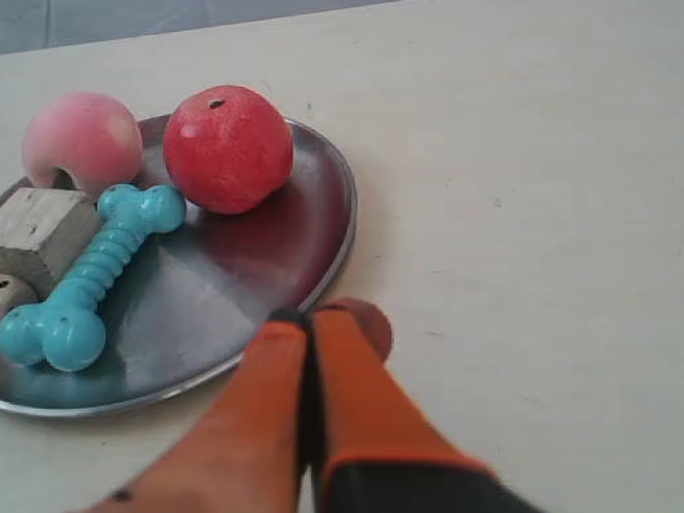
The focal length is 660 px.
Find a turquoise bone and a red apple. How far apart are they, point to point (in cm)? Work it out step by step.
Turquoise bone: at (88, 278), depth ≈ 37.2 cm
Red apple: at (229, 148), depth ≈ 38.8 cm
Offset in the image plane ≈ 10.6 cm
Depth offset = 38.8 - 37.2 = 1.6 cm
Straight-line distance = √(offset in the image plane² + depth offset²) = √(10.6² + 1.6²) = 10.7 cm
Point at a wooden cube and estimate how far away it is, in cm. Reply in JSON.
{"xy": [32, 235], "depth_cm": 37.0}
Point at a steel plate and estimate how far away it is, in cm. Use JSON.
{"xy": [209, 302], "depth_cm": 37.2}
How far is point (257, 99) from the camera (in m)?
0.412
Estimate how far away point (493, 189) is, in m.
0.409
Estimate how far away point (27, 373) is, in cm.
35.0
